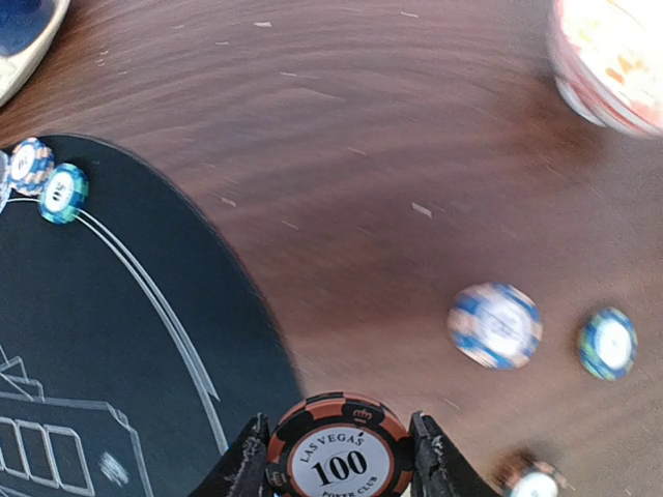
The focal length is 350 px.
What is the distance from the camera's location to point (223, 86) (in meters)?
0.20

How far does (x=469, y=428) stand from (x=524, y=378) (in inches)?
1.66

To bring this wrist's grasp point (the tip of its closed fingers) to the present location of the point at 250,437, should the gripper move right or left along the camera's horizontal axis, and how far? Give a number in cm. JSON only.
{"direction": "left", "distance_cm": 2.3}

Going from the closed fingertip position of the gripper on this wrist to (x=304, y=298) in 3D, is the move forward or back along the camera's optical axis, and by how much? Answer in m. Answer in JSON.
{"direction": "forward", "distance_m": 0.088}

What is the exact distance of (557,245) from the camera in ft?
0.61

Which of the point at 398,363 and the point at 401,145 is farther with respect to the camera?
the point at 401,145

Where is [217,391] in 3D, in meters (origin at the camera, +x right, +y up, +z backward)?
(-0.063, -0.077, -0.168)

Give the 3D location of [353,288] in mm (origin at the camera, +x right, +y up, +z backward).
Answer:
(9, -22, -181)

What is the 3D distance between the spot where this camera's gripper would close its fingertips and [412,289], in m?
0.10

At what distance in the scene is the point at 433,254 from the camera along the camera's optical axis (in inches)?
7.26

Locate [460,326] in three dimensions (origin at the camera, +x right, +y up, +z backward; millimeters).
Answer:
(63, -41, -170)

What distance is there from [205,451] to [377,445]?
13.2 centimetres

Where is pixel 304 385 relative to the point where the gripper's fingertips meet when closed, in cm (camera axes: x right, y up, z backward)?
(-1.8, -1.7, -7.9)

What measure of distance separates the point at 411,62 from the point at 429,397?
205 mm

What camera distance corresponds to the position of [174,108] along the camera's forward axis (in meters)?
0.20

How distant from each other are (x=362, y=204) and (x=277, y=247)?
5.1 centimetres

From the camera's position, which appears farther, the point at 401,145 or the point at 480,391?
the point at 401,145

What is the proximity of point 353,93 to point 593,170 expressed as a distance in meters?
0.17

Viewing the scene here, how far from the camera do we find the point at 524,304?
0.16 m

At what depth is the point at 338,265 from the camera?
183 millimetres

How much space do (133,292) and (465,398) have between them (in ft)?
0.64

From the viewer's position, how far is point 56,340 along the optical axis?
0.563ft

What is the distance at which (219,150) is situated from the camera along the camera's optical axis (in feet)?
0.64

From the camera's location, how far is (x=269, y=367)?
6.74 inches
